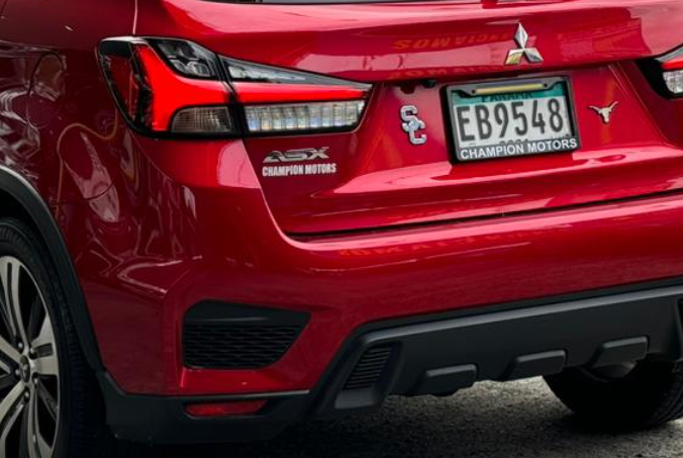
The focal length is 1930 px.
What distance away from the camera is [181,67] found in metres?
3.96

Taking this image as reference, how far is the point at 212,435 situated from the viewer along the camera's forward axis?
4.11 meters

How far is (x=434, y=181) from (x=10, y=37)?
3.50ft

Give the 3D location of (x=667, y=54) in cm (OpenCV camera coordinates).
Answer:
(75, -40, 445)

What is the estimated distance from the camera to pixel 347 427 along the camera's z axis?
5.41m

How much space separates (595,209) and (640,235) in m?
0.12

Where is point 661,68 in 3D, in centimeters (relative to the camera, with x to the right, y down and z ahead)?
(73, -37, 444)

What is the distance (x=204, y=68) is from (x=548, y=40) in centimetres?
80

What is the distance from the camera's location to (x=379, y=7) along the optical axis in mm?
4115

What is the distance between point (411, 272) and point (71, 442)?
0.87 metres

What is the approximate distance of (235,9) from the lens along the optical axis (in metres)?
4.03

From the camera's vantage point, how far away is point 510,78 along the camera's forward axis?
4225 mm

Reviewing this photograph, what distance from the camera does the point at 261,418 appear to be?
13.4 feet

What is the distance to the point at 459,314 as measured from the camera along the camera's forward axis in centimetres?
414

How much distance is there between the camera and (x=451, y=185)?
415cm

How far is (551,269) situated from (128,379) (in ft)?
3.10

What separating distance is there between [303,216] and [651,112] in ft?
3.07

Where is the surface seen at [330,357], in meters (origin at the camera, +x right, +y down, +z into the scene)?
(-0.02, 0.27, 4.05)
